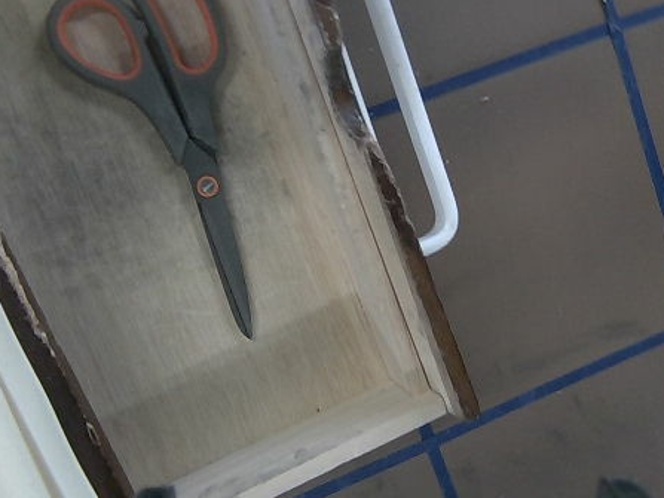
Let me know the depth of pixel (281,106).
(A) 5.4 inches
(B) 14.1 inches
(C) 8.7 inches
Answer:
B
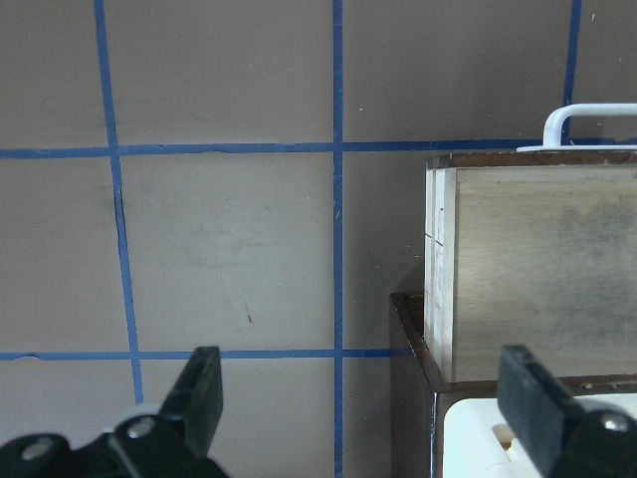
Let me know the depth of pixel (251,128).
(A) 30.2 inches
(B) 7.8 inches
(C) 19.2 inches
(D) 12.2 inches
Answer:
C
